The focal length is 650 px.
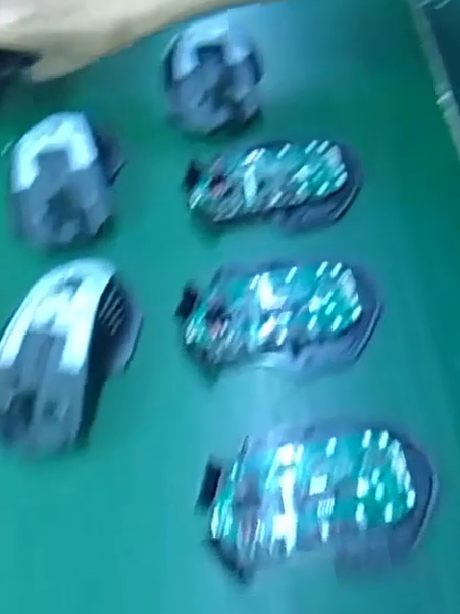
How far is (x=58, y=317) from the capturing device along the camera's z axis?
37.4 cm

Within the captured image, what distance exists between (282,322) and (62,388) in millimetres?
126

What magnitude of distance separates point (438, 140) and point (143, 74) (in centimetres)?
23.1

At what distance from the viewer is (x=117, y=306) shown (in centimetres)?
39.5

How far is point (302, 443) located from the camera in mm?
349

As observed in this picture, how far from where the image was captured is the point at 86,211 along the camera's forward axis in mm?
423

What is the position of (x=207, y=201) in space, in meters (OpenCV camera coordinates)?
(-0.015, -0.070, 0.425)

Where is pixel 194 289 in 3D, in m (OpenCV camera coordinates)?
(-0.022, -0.012, 0.401)

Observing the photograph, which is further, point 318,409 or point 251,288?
point 251,288

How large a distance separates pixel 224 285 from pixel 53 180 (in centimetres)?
13.1

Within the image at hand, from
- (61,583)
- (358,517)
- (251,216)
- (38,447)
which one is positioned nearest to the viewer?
(358,517)

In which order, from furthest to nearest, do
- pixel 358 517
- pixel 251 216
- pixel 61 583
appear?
1. pixel 61 583
2. pixel 251 216
3. pixel 358 517

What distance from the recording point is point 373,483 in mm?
336

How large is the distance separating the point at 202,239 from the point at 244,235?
0.089 feet

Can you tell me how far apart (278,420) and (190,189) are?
16.9 centimetres

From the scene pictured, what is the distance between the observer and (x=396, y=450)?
1.122ft

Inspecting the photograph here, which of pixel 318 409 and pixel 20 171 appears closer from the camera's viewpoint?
pixel 318 409

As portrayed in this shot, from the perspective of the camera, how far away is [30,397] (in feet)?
1.184

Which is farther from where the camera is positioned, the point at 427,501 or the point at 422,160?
the point at 422,160

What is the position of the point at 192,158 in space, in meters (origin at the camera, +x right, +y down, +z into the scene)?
(-0.026, -0.104, 0.448)

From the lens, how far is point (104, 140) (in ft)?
1.505

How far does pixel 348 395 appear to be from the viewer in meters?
0.363

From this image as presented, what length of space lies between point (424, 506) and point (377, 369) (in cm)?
7.5
